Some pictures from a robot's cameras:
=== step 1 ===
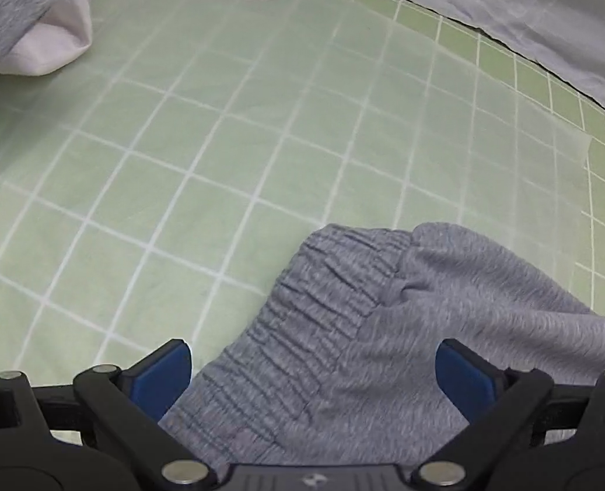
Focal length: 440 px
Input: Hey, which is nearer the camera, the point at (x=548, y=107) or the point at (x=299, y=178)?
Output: It looks like the point at (x=299, y=178) is nearer.
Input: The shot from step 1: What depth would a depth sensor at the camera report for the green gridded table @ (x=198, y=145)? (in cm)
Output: Approximately 22.9 centimeters.
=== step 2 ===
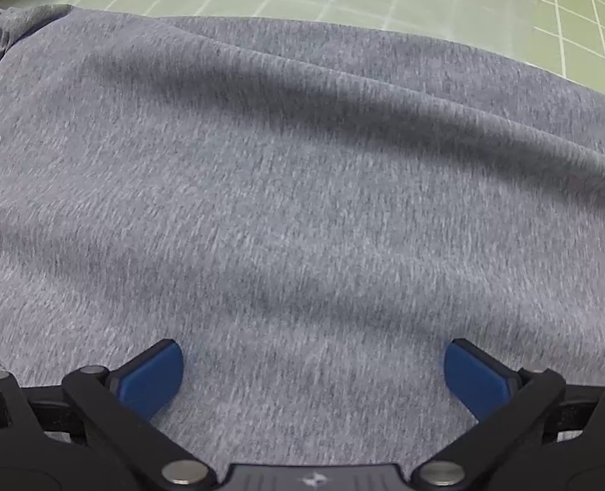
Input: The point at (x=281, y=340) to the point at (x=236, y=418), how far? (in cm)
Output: Around 3.3 centimeters, point to point.
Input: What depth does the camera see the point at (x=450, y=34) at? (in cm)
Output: Estimated at 23.5 centimeters.
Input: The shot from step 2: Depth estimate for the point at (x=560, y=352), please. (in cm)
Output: 14.2 centimeters, roughly.
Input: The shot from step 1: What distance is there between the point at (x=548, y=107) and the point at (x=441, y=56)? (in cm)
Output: Looks like 10.4 centimeters.
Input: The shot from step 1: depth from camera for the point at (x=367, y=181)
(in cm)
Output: Roughly 24.0 centimeters from the viewpoint.
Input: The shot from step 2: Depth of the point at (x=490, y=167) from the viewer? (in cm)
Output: Somewhere near 17.9 centimeters.
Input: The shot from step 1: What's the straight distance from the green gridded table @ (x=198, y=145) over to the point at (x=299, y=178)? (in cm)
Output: 5.9 centimeters
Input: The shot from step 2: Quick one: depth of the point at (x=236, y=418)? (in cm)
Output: It's roughly 14.3 centimeters from the lens.
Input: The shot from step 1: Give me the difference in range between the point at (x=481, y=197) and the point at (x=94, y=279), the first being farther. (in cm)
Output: 6.2 centimeters more distance.
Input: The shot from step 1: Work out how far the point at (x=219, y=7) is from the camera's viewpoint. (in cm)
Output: Depth: 27.7 centimeters.
